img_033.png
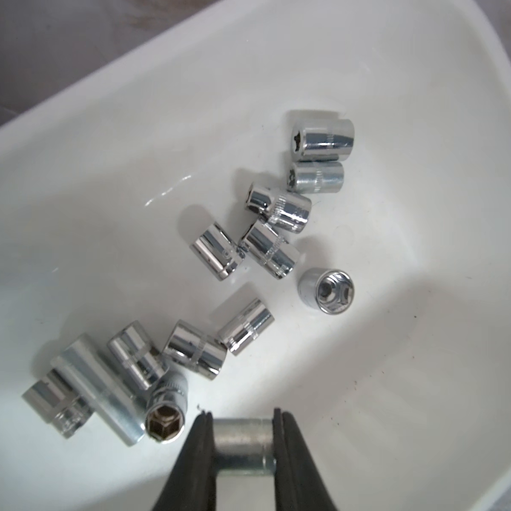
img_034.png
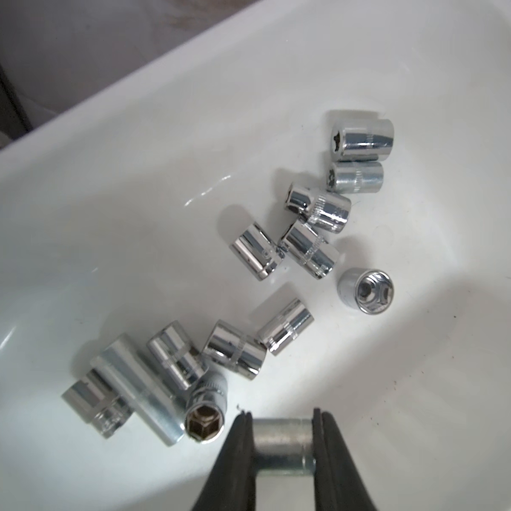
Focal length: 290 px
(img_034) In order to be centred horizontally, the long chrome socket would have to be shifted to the right.
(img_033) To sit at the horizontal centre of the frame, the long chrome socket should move right.
